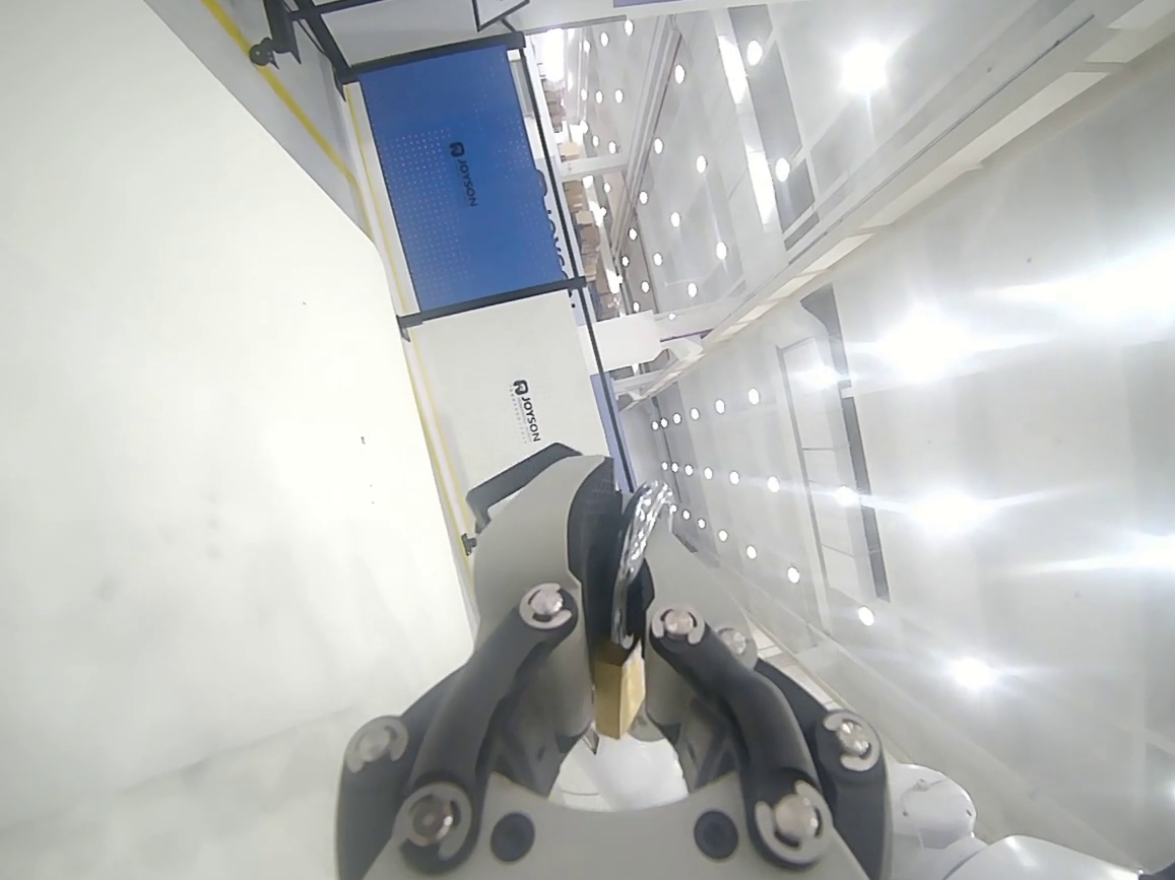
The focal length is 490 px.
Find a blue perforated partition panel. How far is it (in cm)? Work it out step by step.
Position in the image: (457, 191)
Endpoints: (426, 58), (485, 299)
Apparent size = √((485 − 426)² + (299 − 58)²) = 248 px
Physical size ≈ 146.5 cm
Distance = focal length × physical size / apparent size = 490 × 146.5 / 248 = 289.5 cm
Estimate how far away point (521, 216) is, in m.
2.904
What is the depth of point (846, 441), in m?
5.001
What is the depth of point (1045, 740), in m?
3.806
